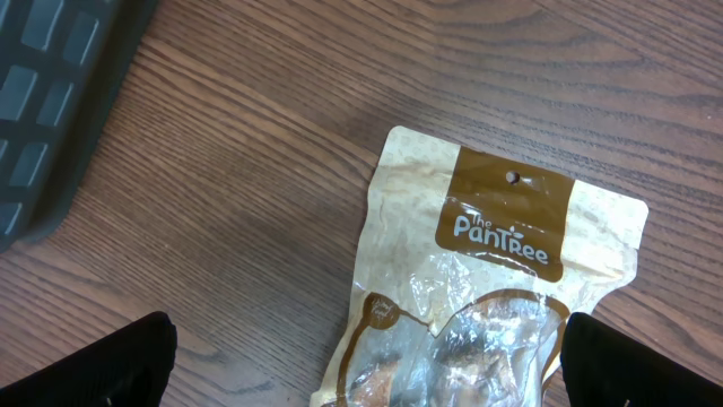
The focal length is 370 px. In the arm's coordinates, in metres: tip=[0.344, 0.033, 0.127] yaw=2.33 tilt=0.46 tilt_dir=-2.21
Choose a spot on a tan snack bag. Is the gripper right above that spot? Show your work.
Tan snack bag: at (501, 243)
Where the gripper would land: (377, 262)
Offset right in the image ≈ 0.066 m
Offset up in the image ≈ 0.013 m
Image right, in the arm's axes = (cos(yaw), sin(yaw)) = (cos(2.33), sin(2.33)) = (-0.688, 0.725)
Image up, in the arm's axes = (-sin(yaw), cos(yaw)) = (-0.725, -0.688)
Move = offset right · image right + offset up · image up = 0.066 · (-0.688, 0.725) + 0.013 · (-0.725, -0.688) = (-0.055, 0.039) m
New position = tip + move = (0.344, 0.033) + (-0.055, 0.039) = (0.289, 0.072) m
Distance to move = √((-0.055)² + 0.039²) = 0.067 m
Lined up (within 0.02 m)? 0.067 ≥ 0.02, so no
